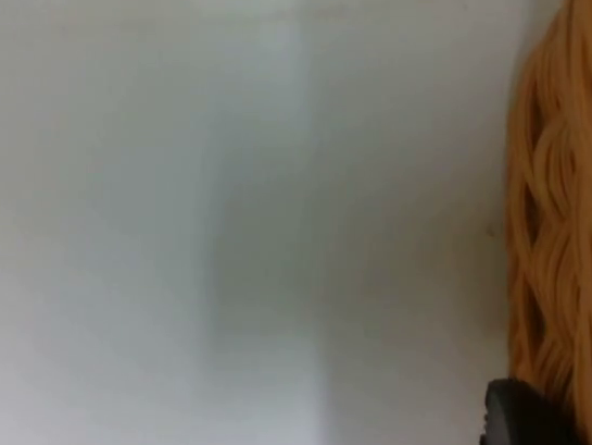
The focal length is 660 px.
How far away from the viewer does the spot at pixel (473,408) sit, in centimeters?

16

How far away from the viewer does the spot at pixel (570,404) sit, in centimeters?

10

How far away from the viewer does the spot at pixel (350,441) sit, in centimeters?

15

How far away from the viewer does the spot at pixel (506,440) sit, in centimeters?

10

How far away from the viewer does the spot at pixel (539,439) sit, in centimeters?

9

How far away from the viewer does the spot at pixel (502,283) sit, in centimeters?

16

